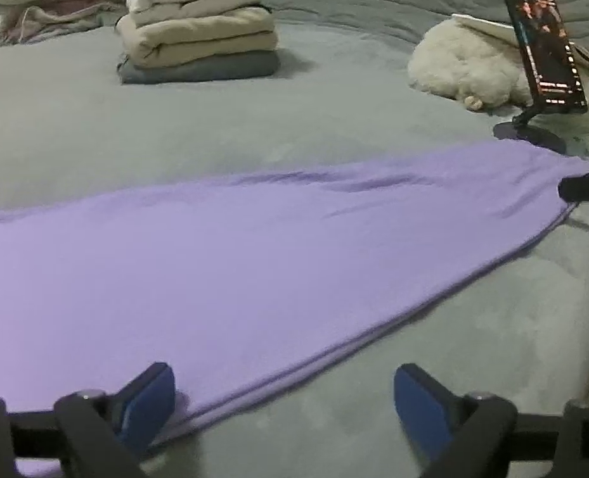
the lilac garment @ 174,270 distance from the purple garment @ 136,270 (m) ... 0.02
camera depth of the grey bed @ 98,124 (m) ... 0.40
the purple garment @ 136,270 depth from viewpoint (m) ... 0.22
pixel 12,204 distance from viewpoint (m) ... 0.27
